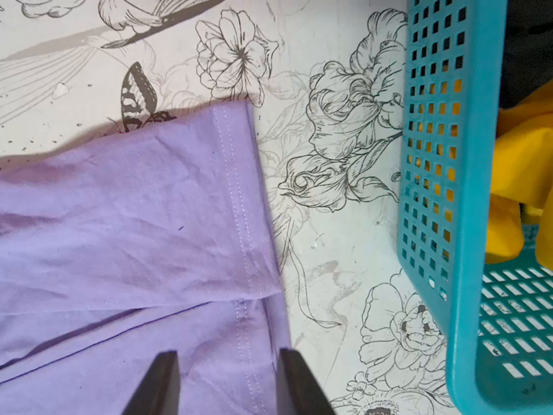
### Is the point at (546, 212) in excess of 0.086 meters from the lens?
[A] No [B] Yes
[B] Yes

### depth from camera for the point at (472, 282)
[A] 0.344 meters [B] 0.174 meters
[B] 0.174 meters

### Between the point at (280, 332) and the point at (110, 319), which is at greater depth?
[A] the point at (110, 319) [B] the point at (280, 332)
[B] the point at (280, 332)

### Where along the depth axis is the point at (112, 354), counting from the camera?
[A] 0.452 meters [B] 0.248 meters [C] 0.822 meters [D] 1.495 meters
[B] 0.248 meters

